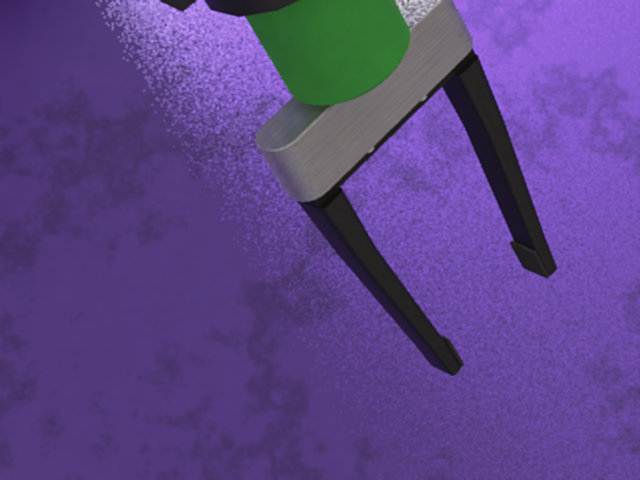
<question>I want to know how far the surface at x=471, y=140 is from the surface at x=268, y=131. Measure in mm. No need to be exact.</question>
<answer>About 117 mm.</answer>
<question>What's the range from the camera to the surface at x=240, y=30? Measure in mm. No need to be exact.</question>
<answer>About 1527 mm.</answer>
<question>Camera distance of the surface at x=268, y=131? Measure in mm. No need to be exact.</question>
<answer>About 1015 mm.</answer>
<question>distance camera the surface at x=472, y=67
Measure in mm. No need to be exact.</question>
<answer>About 1052 mm.</answer>
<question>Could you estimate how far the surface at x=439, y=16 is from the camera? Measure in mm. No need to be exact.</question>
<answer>About 1030 mm.</answer>
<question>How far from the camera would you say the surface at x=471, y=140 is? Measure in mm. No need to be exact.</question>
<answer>About 1089 mm.</answer>
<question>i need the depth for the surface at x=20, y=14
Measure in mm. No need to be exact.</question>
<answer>About 1529 mm.</answer>
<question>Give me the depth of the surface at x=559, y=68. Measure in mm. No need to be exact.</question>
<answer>About 1522 mm.</answer>
